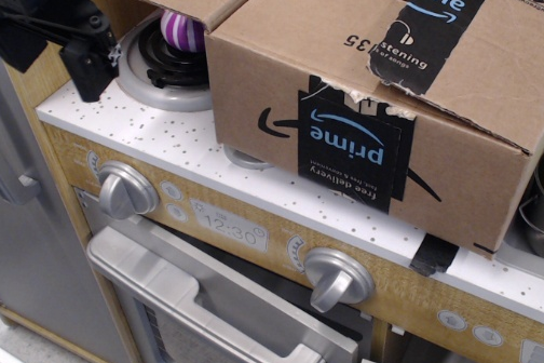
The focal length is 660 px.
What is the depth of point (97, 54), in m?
0.351
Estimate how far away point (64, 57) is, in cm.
34.9
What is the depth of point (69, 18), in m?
0.335
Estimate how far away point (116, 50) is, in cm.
35.1
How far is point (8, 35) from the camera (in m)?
0.378
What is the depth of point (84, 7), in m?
0.339
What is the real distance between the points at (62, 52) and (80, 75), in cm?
1.7
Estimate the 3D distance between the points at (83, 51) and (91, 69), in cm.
1.4
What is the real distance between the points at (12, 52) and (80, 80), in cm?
5.6
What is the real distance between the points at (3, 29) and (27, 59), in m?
0.030
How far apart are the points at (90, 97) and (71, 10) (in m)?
0.060
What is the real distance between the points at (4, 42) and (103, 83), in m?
0.059
